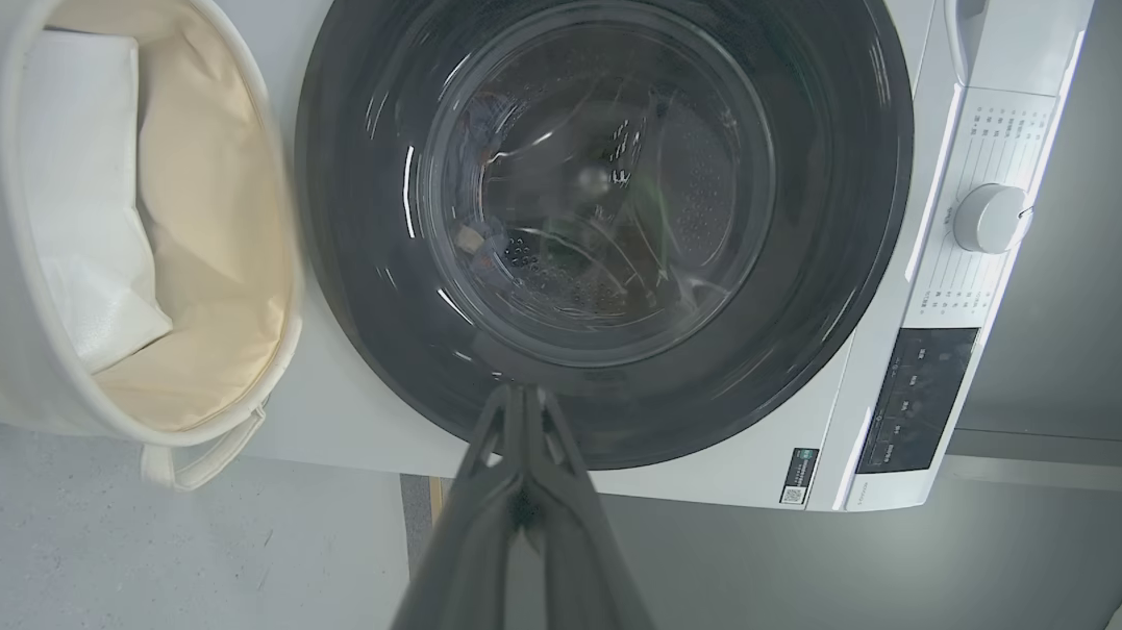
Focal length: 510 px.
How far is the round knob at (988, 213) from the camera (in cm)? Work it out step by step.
Actual span: about 5.3 cm
Endpoints: (983, 252), (993, 183)
Span in pixels = sqrt((993 - 983)^2 + (252 - 183)^2) = 70 px
Depth = focal length * actual span / span in pixels = 510 * 5.3 / 70 = 38.6 cm
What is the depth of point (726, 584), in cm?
153.8
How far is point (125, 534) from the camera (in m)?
0.53
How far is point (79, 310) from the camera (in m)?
0.38
